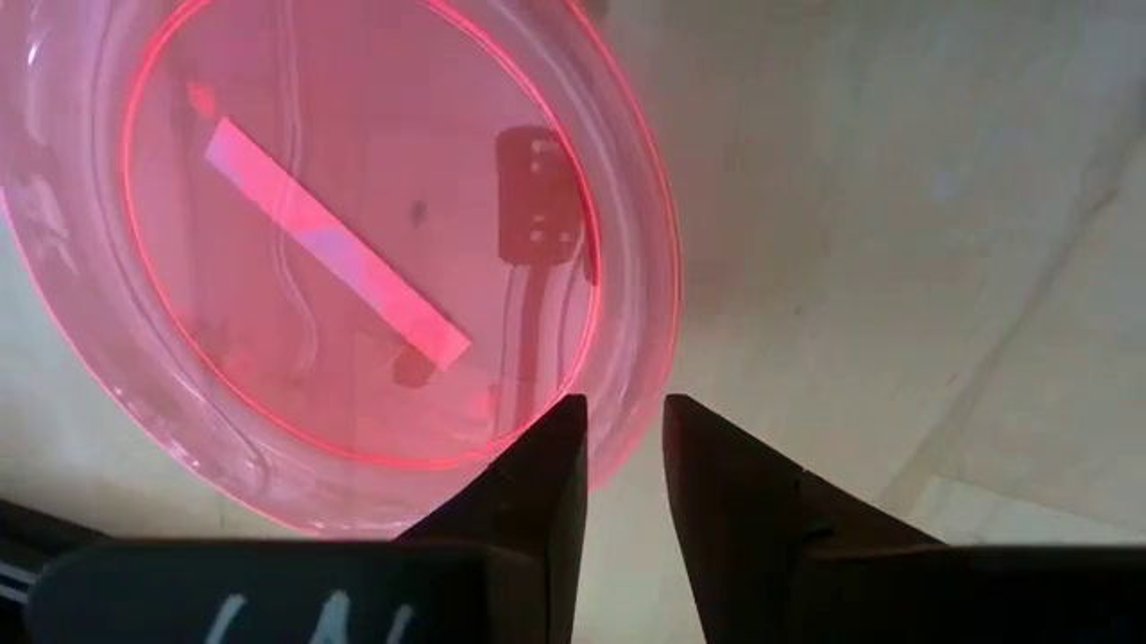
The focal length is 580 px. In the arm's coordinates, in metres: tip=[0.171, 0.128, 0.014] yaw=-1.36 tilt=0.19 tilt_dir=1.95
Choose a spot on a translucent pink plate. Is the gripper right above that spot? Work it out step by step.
Translucent pink plate: at (403, 152)
Going straight down, the gripper lands at: (645, 366)
Gap right in the picture ≈ -0.053 m
Gap up in the picture ≈ 0.048 m
Picture right, in the arm's axes = (cos(yaw), sin(yaw)) = (cos(-1.36), sin(-1.36)) = (0.209, -0.978)
Picture up, in the arm's axes = (-sin(yaw), cos(yaw)) = (0.978, 0.209)
Move = gap right * picture right + gap up * picture up = -0.053 * (0.209, -0.978) + 0.048 * (0.978, 0.209) = (0.036, 0.062) m
Goal = tip + move = (0.171, 0.128) + (0.036, 0.062) = (0.207, 0.190) m
Distance to move = sqrt(0.036^2 + 0.062^2) = 0.072 m
Lined up (within 0.02 m)? 0.072 >= 0.02, so no
